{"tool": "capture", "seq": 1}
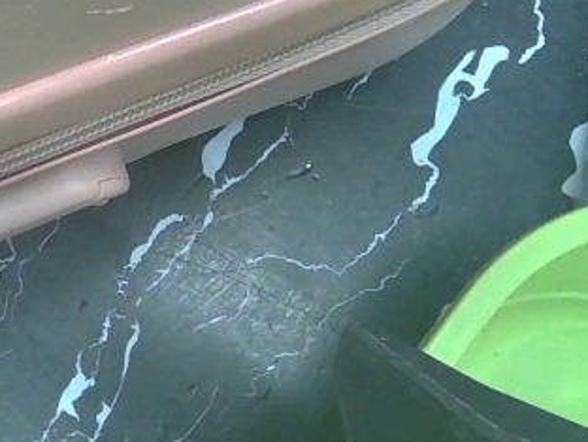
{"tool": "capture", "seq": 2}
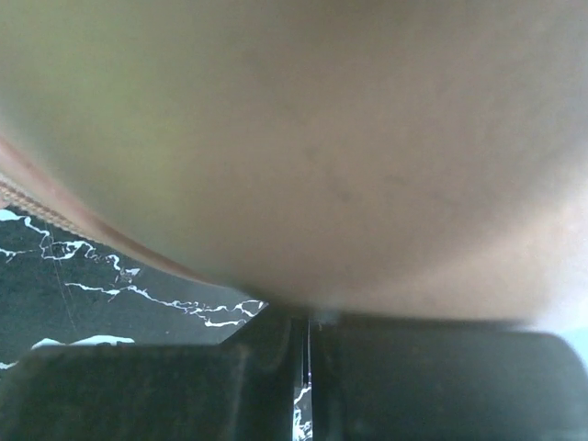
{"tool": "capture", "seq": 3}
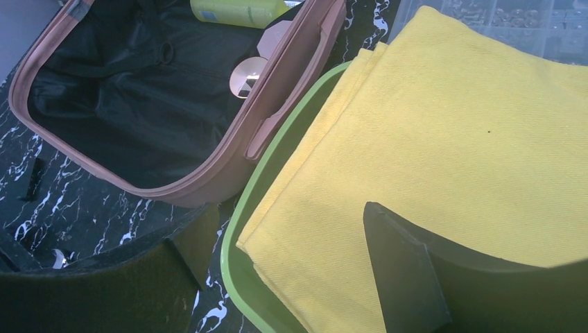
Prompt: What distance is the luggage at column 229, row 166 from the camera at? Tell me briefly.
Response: Estimated at 294 millimeters.

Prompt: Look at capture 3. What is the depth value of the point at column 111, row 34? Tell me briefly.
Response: 521 millimeters.

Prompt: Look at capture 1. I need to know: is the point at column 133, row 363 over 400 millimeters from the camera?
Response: No.

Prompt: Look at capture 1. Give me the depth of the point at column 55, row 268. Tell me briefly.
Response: Roughly 279 millimeters from the viewpoint.

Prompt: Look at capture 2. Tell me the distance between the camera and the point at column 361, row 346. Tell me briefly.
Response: Looks like 33 millimeters.

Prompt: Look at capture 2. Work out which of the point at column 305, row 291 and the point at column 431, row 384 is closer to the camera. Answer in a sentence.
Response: It looks like the point at column 431, row 384 is nearer.

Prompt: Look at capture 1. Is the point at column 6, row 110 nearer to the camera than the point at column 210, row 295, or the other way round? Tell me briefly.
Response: the point at column 6, row 110

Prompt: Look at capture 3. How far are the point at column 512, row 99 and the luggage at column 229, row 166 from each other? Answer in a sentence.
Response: They're about 244 millimeters apart.

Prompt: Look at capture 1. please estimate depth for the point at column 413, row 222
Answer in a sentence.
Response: I'd estimate 299 millimeters.

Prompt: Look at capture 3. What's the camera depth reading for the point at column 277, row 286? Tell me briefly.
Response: Close to 220 millimeters.

